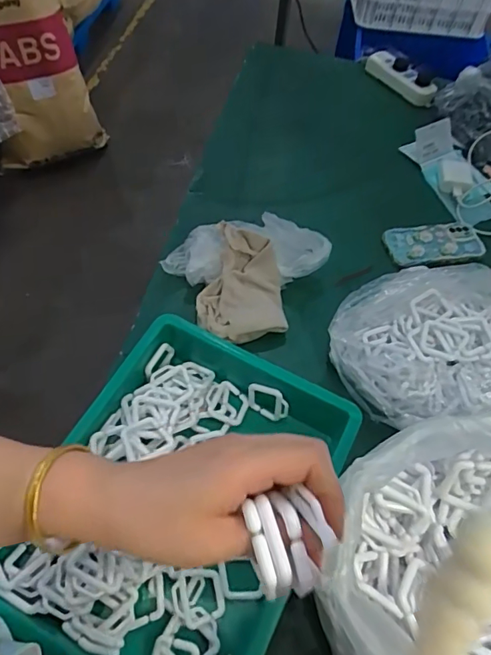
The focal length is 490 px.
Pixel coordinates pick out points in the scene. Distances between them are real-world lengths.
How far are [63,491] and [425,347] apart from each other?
1.490ft

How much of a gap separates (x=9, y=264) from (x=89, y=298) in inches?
10.92

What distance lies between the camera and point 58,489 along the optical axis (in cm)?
26.7

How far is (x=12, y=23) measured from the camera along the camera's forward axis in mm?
1559

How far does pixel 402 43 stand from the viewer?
86.70 inches

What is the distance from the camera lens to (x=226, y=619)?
0.49 m

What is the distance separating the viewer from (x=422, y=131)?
3.052ft

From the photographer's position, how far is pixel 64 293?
1.72m

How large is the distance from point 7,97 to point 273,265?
1452mm

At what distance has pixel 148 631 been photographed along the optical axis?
18.96 inches

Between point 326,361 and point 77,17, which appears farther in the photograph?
point 77,17

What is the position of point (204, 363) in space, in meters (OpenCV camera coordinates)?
(-0.052, 0.045, 0.627)

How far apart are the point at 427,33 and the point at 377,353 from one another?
2.11m

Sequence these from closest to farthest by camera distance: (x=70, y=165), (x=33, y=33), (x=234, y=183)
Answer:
(x=234, y=183)
(x=33, y=33)
(x=70, y=165)

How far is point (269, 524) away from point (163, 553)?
57mm

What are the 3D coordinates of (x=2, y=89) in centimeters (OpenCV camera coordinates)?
(-81.3, -79.5, 164.8)

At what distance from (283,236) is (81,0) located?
7.456ft

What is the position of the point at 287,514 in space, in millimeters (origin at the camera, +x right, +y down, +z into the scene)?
(22, 97, 256)

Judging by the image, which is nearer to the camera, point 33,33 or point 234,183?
point 234,183

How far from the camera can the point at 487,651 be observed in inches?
14.29

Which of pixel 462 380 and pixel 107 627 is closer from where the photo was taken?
pixel 107 627

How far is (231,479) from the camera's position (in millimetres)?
253

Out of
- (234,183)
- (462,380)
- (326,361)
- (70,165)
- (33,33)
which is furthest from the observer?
(70,165)
